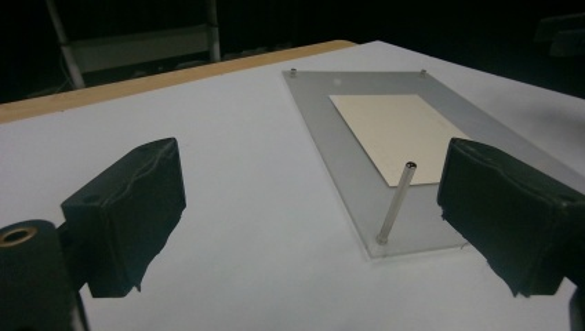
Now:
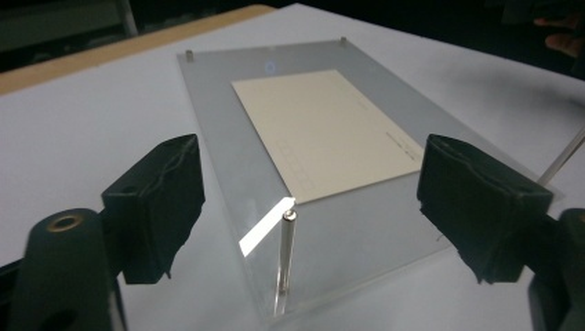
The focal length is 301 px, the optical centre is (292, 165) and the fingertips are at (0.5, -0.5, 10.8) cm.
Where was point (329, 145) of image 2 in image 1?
[414, 149]
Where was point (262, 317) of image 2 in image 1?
[366, 257]
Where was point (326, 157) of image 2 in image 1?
[412, 158]
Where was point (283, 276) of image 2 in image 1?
[386, 229]
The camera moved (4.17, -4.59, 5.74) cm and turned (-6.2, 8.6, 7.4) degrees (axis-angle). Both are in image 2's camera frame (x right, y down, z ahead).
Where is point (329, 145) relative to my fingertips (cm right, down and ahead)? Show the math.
In image 1: (414, 149)
Lens distortion: small
With the camera's turn undone = (414, 149) rotated by (6.2, -8.6, -7.4) degrees = (360, 105)
Parallax in y = 105 − 145 = -40 px
Pixels from centre = 105 − 165 = -60 px
Depth = (focal length × move down − pixels from centre × move ahead) ÷ parallax = (301 × (-4.59) − (-60) × 5.74) ÷ (-40) = (-1381.59 − (-344.4)) ÷ (-40) = -1037.19 ÷ (-40) = 25.9 cm
Right of the camera = (x − centre x) × depth ÷ focal length = (329 − 292) × 25.9 ÷ 301 = 3.2 cm
Down from the camera = (y − centre y) × depth ÷ focal length = (145 − 165) × 25.9 ÷ 301 = -1.7 cm
Offset = (right, down, depth) − fingertips = (3.2, -1.7, 25.9) − (0.5, -0.5, 10.8) = (2.7, -1.2, 15.1) cm
Between the fingers? no
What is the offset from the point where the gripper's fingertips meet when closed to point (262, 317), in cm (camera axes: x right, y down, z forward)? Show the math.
In image 1: (366, 257)
Lens distortion: small
With the camera's turn undone = (366, 257) rotated by (6.2, -8.6, -7.4) degrees = (327, 214)
Parallax in y = 214 − 317 = -103 px
Pixels from centre = 214 − 165 = 49 px
Depth = (focal length × move down − pixels from centre × move ahead) ÷ parallax = (301 × (-4.59) − 49 × 5.74) ÷ (-103) = (-1381.59 − 281.26) ÷ (-103) = -1662.85 ÷ (-103) = 16.1 cm
Right of the camera = (x − centre x) × depth ÷ focal length = (262 − 292) × 16.1 ÷ 301 = -1.6 cm
Down from the camera = (y − centre y) × depth ÷ focal length = (317 − 165) × 16.1 ÷ 301 = 8.1 cm
Offset = (right, down, depth) − fingertips = (-1.6, 8.1, 16.1) − (0.5, -0.5, 10.8) = (-2.1, 8.6, 5.3) cm
Between the fingers? no
